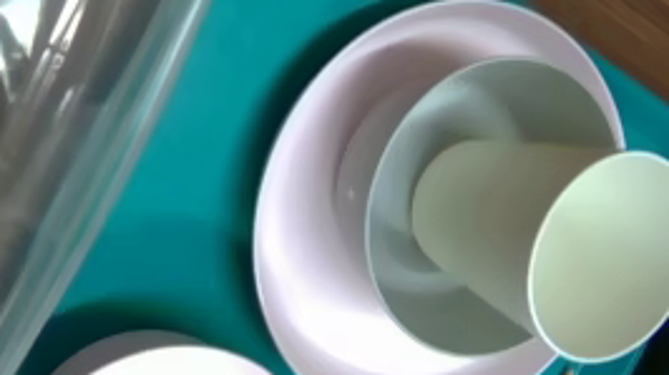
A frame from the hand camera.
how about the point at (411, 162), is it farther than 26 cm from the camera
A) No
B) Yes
B
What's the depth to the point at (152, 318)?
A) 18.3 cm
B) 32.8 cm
B
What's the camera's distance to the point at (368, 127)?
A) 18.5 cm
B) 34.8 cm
B
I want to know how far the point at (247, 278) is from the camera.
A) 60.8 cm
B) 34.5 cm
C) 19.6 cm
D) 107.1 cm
B
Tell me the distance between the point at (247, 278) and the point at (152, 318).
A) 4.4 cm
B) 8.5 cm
A
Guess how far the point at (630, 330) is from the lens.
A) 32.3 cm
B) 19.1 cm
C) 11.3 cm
A
